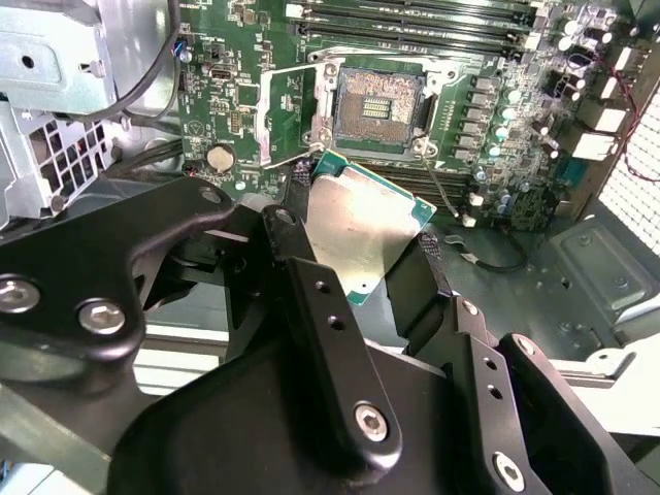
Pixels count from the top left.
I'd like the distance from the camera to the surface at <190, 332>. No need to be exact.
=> 9 inches
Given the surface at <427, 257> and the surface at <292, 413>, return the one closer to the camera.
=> the surface at <292, 413>
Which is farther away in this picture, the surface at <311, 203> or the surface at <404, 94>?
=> the surface at <404, 94>
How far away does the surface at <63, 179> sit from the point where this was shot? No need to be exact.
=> 11 inches
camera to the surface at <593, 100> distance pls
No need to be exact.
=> 11 inches
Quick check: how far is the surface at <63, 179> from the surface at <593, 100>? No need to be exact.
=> 14 inches
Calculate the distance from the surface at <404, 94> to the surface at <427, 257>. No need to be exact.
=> 7 inches
